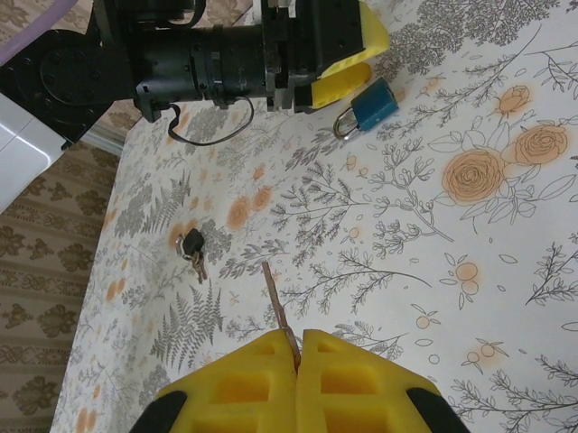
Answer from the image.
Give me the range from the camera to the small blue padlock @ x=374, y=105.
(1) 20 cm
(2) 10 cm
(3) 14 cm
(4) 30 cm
4
